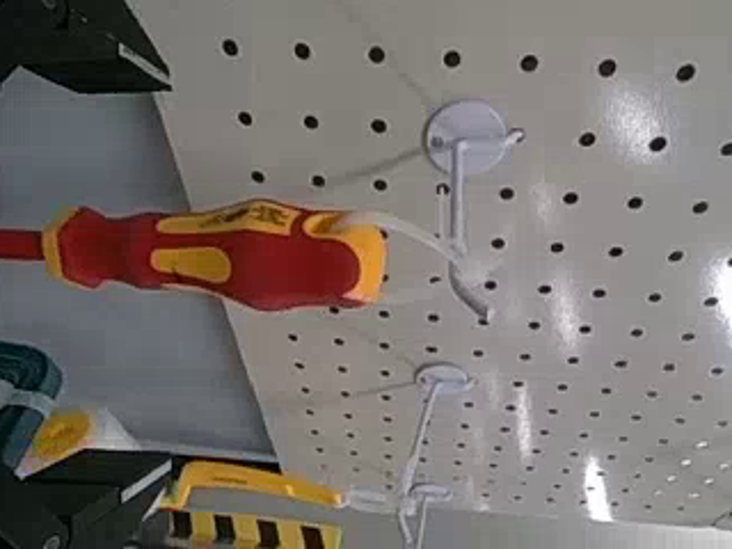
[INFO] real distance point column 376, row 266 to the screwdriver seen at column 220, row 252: 0.04 m
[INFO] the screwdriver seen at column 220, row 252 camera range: 0.14 m
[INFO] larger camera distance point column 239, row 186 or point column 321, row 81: point column 239, row 186
